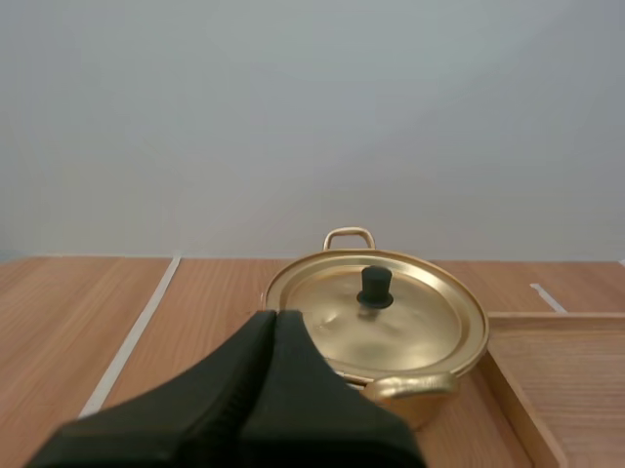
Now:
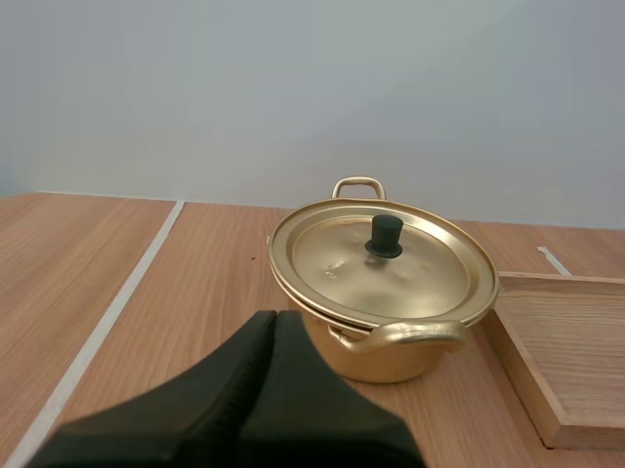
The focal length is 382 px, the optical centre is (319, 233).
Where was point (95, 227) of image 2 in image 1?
[92, 288]
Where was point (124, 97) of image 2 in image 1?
[121, 161]
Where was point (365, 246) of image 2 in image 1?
[357, 297]
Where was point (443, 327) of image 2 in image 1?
[434, 379]
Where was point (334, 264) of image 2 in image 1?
[327, 318]
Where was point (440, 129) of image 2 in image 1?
[425, 175]
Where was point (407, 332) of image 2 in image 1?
[400, 387]
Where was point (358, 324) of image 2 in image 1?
[353, 379]
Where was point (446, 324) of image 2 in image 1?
[437, 376]
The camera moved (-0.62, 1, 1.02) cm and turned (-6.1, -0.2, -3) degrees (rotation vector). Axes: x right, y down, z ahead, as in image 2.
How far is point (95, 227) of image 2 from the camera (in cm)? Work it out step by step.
Match in image 1: (92, 288)
Lens distortion: small
Corrected for the turn = (92, 288) rotated by (6.1, 0.2, 3) degrees = (94, 235)
Shift in y = 235 - 227 = 8 px, too small to triangulate
Depth ~ 41.2 cm
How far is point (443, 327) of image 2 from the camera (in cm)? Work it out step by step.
Match in image 1: (434, 379)
Lens distortion: small
Corrected for the turn = (434, 379) rotated by (6.1, 0.2, 3) degrees = (425, 340)
Shift in x = 425 - 443 = -18 px
Pixels from centre = 425 - 319 = 106 px
Depth = (focal length * move right - pixels from centre * move ahead) / shift = (382 * (-0.62) - 106 * 1.02) / (-18) = (-236.84 - 108.12) / (-18) = -344.96 / (-18) = 19.2 cm
